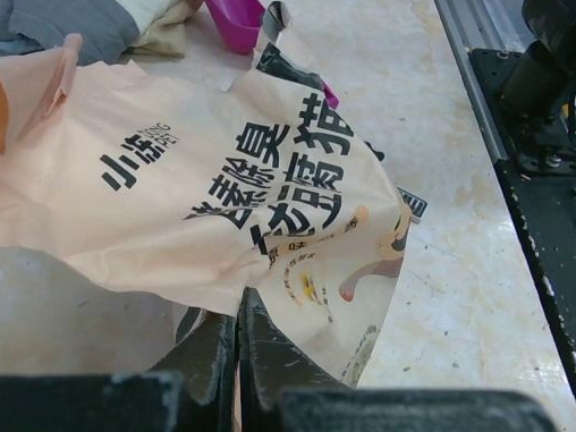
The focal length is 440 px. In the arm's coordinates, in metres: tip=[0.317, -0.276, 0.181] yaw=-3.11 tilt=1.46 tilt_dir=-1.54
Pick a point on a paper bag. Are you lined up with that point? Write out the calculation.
Paper bag: pixel (187, 192)
Going straight down, the gripper lands at: (239, 300)
Gap right in the image ~ -0.018 m
Gap up in the image ~ 0.033 m
Image right, in the arm's axes = (cos(yaw), sin(yaw)) = (cos(-3.11), sin(-3.11)) = (-1.000, -0.032)
Image up, in the arm's axes = (-sin(yaw), cos(yaw)) = (0.032, -1.000)
Move = gap right * image right + gap up * image up = -0.018 * (-1.000, -0.032) + 0.033 * (0.032, -1.000) = (0.019, -0.032) m
Target = tip + move = (0.317, -0.276) + (0.019, -0.032) = (0.336, -0.308) m
Distance to move = sqrt(0.019**2 + (-0.032)**2) = 0.037 m
Lined up (within 0.02 m)? 0.037 >= 0.02, so no
